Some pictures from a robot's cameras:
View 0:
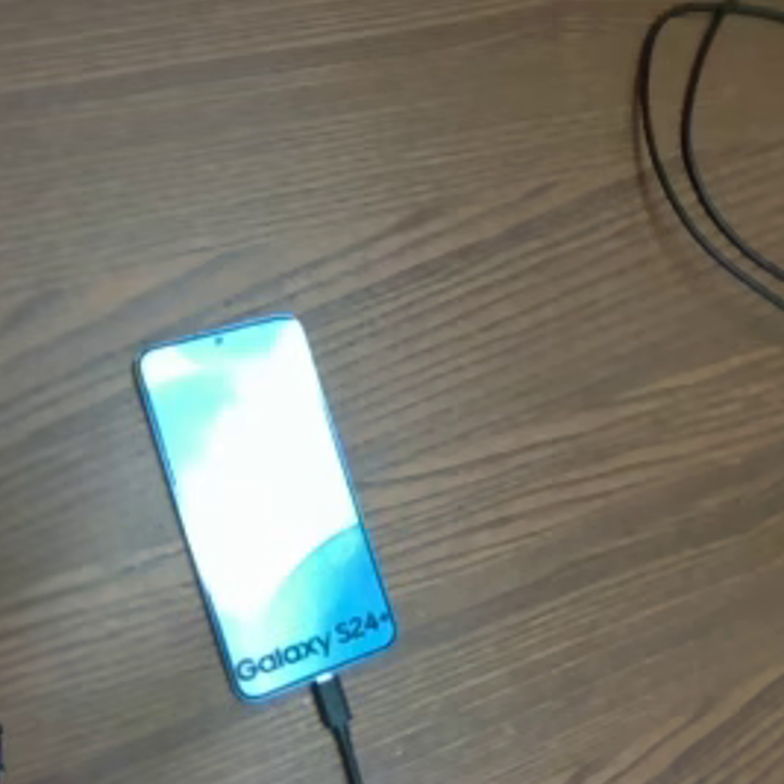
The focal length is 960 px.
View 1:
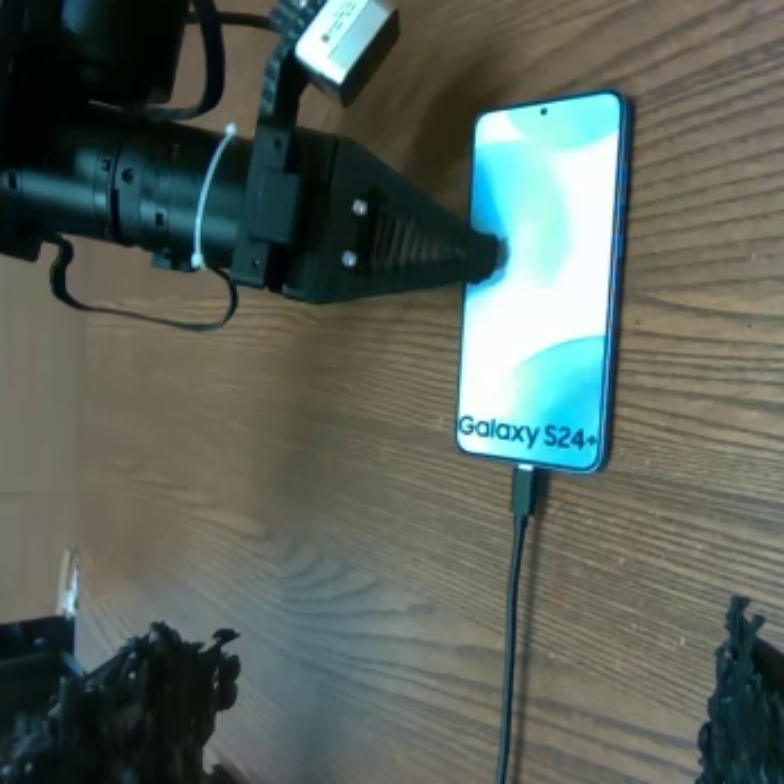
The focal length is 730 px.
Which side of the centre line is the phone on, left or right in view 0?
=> left
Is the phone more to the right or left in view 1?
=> right
